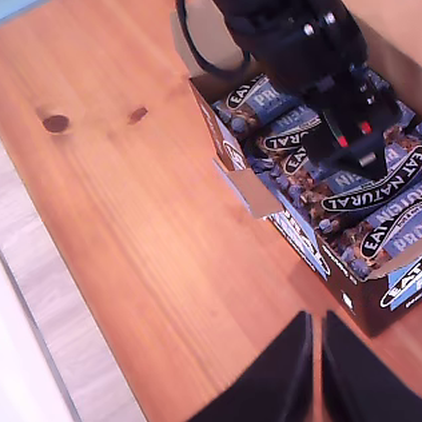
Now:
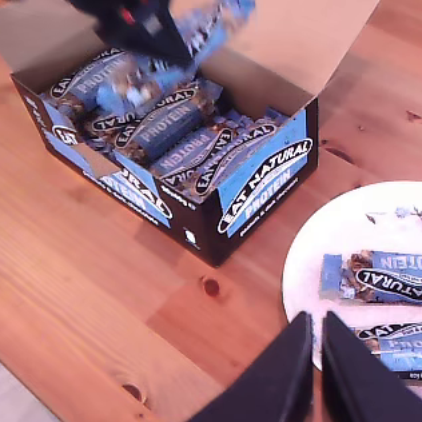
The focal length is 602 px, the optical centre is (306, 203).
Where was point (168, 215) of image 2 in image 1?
[326, 271]
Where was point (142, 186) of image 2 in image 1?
[302, 233]
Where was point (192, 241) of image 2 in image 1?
[349, 305]
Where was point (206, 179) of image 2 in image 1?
[376, 239]
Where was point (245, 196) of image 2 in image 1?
[419, 269]
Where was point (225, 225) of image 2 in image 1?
[389, 298]
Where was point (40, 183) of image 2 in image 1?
[204, 193]
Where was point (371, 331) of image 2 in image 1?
out of view
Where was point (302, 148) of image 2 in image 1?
out of view
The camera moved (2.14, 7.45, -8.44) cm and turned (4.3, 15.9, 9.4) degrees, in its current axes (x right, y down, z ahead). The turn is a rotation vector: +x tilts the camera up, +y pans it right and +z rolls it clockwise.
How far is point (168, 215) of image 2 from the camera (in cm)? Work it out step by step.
Same point in image 1: (326, 271)
Lens distortion: small
Without the rotation = (326, 271) rotated by (-4.3, -15.9, -9.4) degrees = (171, 330)
Parallax in y = 330 - 215 = 115 px
Pixels from centre = 330 - 203 = 127 px
Depth = (focal length * move down - pixels from centre * move ahead) / parallax = (602 * 7.45 - 127 * (-8.44)) / 115 = (4484.9 - (-1071.88)) / 115 = 5556.78 / 115 = 48.3 cm
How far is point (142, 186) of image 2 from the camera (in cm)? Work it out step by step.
Same point in image 1: (302, 233)
Lens distortion: small
Without the rotation = (302, 233) rotated by (-4.3, -15.9, -9.4) degrees = (139, 295)
Parallax in y = 295 - 186 = 109 px
Pixels from centre = 295 - 203 = 92 px
Depth = (focal length * move down - pixels from centre * move ahead) / parallax = (602 * 7.45 - 92 * (-8.44)) / 109 = (4484.9 - (-776.48)) / 109 = 5261.38 / 109 = 48.3 cm
